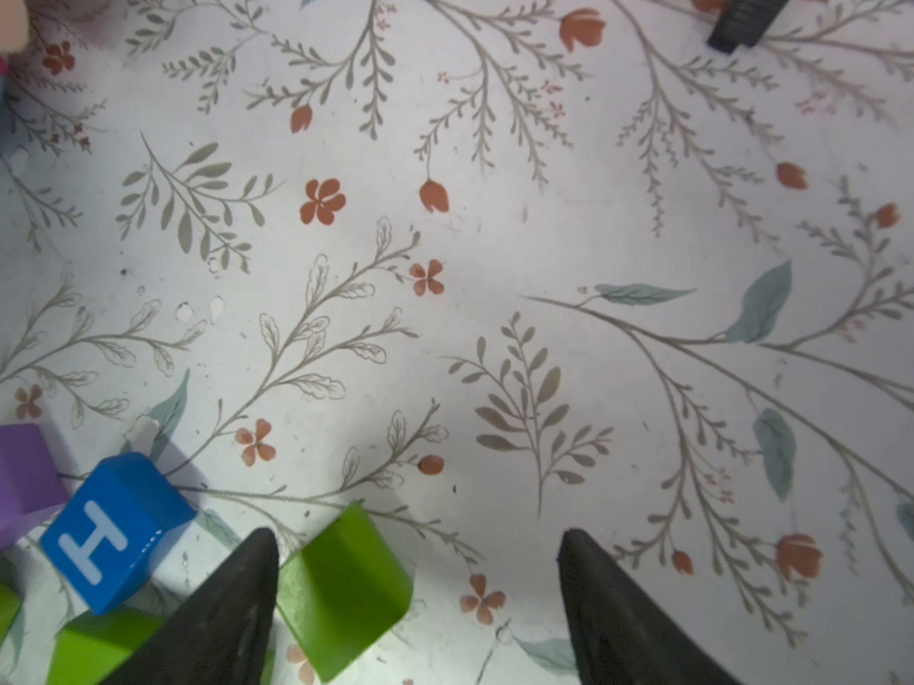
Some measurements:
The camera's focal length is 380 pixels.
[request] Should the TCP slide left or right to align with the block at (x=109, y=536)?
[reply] left
